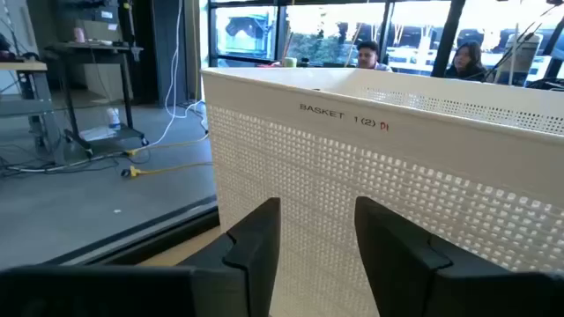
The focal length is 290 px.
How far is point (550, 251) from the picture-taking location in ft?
0.37

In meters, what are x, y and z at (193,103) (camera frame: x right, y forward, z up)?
(-1.434, 4.487, 0.908)

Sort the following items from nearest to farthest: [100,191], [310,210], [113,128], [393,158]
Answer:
[393,158], [310,210], [100,191], [113,128]

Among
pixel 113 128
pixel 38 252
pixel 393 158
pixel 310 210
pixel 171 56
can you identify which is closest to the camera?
pixel 393 158

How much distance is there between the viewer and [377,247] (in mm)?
80

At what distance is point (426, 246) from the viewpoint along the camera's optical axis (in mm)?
64

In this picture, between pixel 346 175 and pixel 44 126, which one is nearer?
pixel 346 175

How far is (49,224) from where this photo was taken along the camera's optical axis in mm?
1644

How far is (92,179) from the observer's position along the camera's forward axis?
217.7 centimetres

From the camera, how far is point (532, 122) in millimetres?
319

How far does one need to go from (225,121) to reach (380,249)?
0.17 meters

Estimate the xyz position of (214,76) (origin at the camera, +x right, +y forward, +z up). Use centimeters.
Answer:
(-5.3, 21.8, 6.5)

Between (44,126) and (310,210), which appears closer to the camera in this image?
(310,210)

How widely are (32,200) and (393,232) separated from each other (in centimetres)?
245.7

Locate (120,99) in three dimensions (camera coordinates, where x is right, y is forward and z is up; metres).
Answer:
(-2.103, 3.627, 0.784)

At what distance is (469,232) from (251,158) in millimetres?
146

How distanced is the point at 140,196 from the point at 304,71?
6.432 feet

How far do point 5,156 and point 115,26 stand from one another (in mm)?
1585

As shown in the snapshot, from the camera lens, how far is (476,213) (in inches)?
4.92

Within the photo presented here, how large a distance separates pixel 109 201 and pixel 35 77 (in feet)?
4.05

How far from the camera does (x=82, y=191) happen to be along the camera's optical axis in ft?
6.54

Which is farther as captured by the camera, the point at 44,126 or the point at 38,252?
the point at 44,126

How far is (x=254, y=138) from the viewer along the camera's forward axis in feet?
0.69
